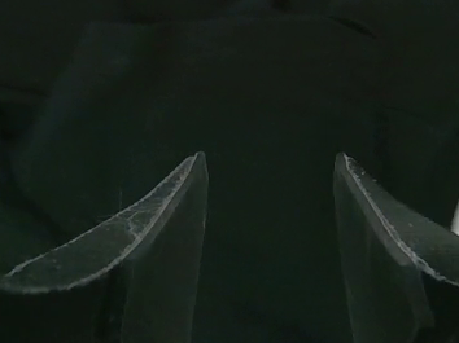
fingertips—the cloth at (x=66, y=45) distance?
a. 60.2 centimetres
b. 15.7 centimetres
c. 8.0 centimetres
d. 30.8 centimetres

b.

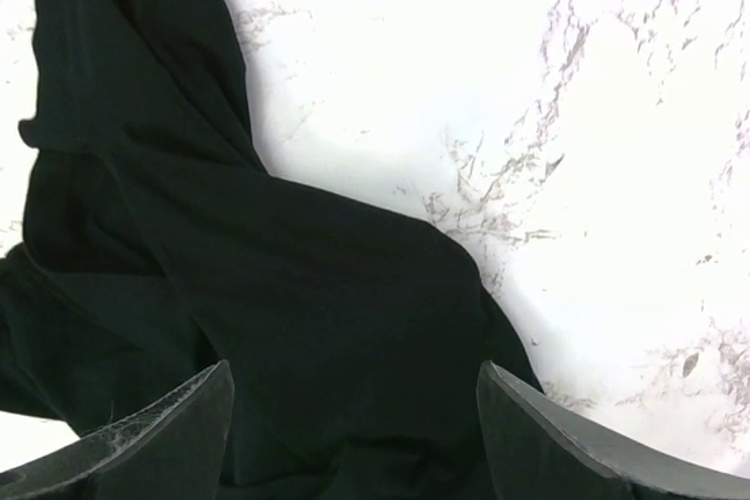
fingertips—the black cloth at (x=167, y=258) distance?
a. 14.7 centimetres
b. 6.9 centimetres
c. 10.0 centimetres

a.

